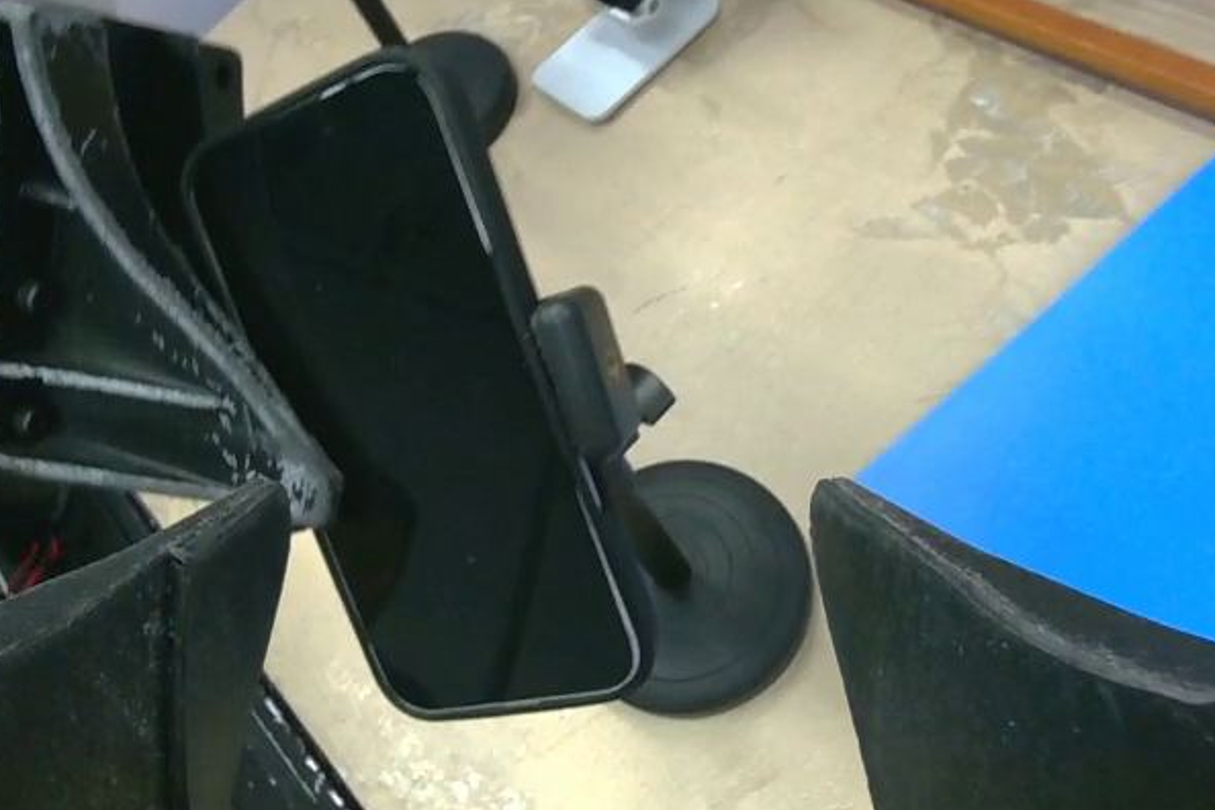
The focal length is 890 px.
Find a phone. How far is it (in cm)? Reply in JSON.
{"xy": [346, 193], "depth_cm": 18.9}
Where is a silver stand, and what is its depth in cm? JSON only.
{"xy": [622, 46], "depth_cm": 53.5}
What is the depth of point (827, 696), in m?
0.360
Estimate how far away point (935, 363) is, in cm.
40.2
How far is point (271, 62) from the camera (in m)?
0.655
